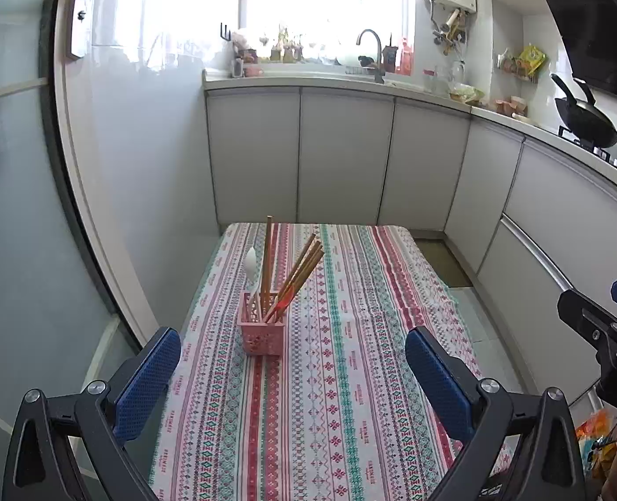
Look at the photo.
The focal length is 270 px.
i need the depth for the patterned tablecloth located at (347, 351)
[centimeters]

48.4 centimeters

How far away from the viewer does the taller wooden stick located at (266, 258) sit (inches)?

17.1 inches

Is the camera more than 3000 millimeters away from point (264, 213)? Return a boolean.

false

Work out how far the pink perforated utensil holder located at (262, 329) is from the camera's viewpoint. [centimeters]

41.1 centimeters

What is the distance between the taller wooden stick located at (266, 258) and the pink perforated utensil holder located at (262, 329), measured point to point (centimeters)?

11.4 centimeters

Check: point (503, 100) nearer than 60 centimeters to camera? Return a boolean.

false

